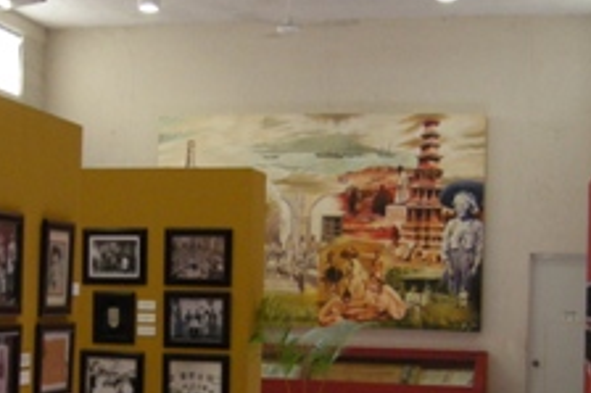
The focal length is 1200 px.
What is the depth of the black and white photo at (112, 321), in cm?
755.2
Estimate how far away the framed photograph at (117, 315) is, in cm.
755.2
